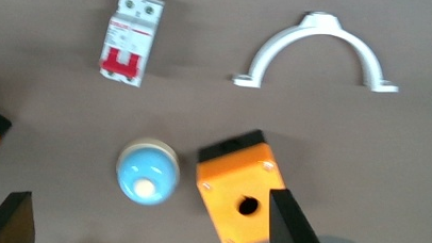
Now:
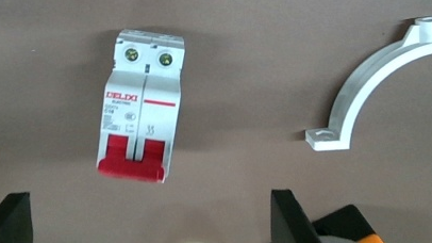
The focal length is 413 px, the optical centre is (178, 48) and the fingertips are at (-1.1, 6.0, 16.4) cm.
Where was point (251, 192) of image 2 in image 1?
[194, 110]
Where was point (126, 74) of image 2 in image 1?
[124, 14]
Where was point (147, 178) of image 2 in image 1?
[128, 74]
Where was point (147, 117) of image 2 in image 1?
[133, 40]
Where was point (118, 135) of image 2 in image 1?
[114, 48]
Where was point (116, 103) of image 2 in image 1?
[116, 29]
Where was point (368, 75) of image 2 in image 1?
[275, 41]
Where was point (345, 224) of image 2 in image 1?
[251, 138]
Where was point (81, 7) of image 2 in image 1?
out of view
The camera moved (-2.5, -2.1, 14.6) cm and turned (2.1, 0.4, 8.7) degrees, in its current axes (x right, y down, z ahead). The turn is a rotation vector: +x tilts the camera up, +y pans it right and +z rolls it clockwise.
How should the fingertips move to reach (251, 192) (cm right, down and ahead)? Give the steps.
Same point in image 1: (194, 110)
Lens distortion: small
Without the rotation = (194, 110) rotated by (-2.1, -0.4, -8.7) degrees = (202, 123)
Parallax in y = 123 - 192 = -69 px
Pixels from centre = 123 - 48 = 75 px
Depth = (focal length * move down - pixels from centre * move ahead) / parallax = (413 * (-2.1) - 75 * 14.6) / (-69) = (-867.3 - 1095) / (-69) = -1962.3 / (-69) = 28.4 cm
Right of the camera = (x - centre x) * depth / focal length = (251 - 178) * 28.4 / 413 = 5.0 cm
Down from the camera = (y - centre y) * depth / focal length = (192 - 48) * 28.4 / 413 = 9.9 cm
From the fingertips = (right, down, depth) - fingertips = (5.0, 9.9, 28.4) - (-1.1, 6.0, 16.4) = (6.1, 3.9, 12.0) cm
Would the fingertips close on that exact spot? no
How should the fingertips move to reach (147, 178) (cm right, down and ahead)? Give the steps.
Same point in image 1: (128, 74)
Lens distortion: small
Without the rotation = (128, 74) rotated by (-2.1, -0.4, -8.7) degrees = (131, 97)
Parallax in y = 97 - 178 = -81 px
Pixels from centre = 97 - 48 = 49 px
Depth = (focal length * move down - pixels from centre * move ahead) / parallax = (413 * (-2.1) - 49 * 14.6) / (-81) = (-867.3 - 715.4) / (-81) = -1582.7 / (-81) = 19.5 cm
Right of the camera = (x - centre x) * depth / focal length = (147 - 178) * 19.5 / 413 = -1.5 cm
Down from the camera = (y - centre y) * depth / focal length = (178 - 48) * 19.5 / 413 = 6.1 cm
From the fingertips = (right, down, depth) - fingertips = (-1.5, 6.1, 19.5) - (-1.1, 6.0, 16.4) = (-0.4, 0.1, 3.1) cm
Would the fingertips close on that exact spot? no
